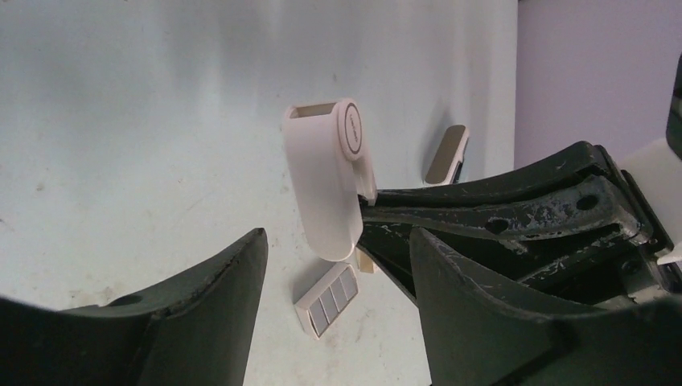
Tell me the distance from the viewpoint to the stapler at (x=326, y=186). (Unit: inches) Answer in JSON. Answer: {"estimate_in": 5.4}
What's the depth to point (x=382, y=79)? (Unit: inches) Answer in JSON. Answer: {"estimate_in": 13.1}
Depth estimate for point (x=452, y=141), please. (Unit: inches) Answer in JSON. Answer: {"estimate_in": 16.5}
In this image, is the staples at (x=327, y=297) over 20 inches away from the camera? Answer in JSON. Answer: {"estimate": false}
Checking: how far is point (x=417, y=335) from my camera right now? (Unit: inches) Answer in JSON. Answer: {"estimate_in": 15.6}
